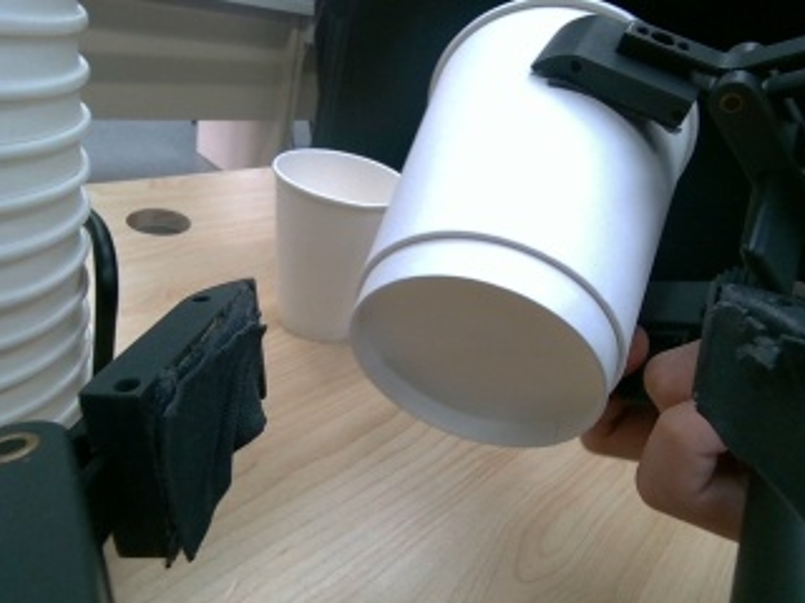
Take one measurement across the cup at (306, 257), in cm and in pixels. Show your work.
Real span ≈ 12.4 cm
Opposite edges: (284, 325), (341, 153)
Span in the image = √((341 − 284)² + (325 − 153)²) = 181 px
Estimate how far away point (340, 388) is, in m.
0.340
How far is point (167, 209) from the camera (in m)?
0.478
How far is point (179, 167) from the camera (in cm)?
218.3
